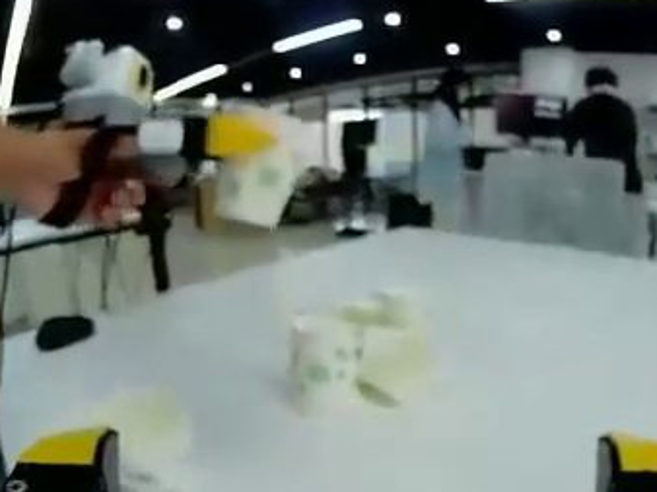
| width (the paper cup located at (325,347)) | 6.2 cm |
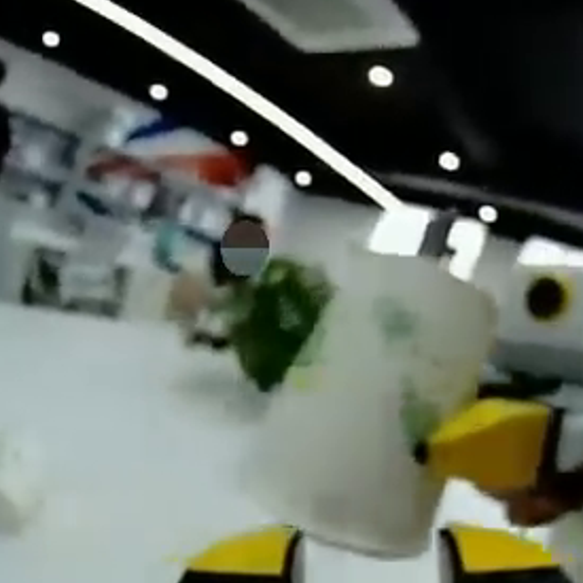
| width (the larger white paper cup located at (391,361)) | 4.9 cm |
